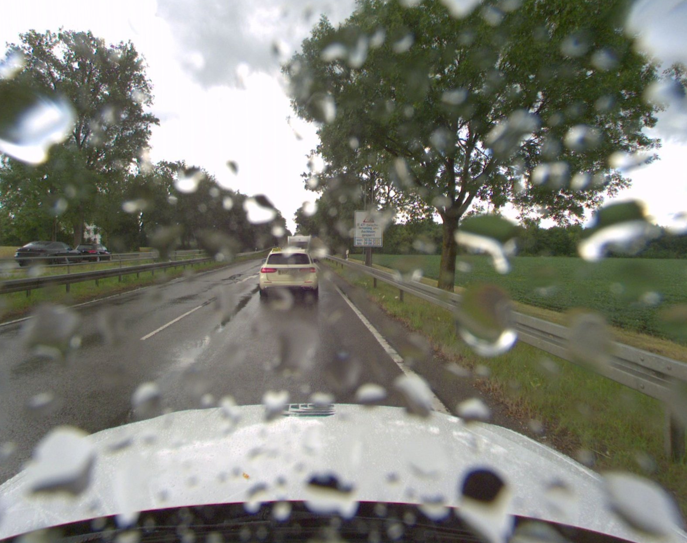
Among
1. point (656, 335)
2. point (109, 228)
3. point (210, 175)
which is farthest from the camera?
point (210, 175)

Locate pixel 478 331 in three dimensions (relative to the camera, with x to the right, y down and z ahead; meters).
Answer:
(2.28, 1.01, 7.82)

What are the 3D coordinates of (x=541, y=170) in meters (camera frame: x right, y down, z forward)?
(5.36, -2.79, 12.24)

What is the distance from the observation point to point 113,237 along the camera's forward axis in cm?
5636

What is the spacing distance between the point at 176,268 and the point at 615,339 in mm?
21427

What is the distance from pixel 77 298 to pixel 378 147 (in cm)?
1011

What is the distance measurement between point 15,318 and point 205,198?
5233cm

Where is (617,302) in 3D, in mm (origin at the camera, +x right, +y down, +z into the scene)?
(12580, 1375, 21663)

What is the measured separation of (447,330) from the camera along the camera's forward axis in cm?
747

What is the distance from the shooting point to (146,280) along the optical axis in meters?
17.9

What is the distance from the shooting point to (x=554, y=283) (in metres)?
32.7

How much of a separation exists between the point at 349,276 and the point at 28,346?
14382mm

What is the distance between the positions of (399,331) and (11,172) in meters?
40.7

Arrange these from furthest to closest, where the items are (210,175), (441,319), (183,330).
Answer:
(210,175), (441,319), (183,330)

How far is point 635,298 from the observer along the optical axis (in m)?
23.5

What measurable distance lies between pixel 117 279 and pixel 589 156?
18.8 m

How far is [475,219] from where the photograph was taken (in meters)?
22.1

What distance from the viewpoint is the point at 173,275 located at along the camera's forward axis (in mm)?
21463

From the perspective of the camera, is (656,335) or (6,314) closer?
(6,314)

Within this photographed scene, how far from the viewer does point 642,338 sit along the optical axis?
43.1ft

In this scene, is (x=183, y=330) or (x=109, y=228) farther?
(x=109, y=228)

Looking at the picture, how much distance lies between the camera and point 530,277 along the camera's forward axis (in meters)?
39.9
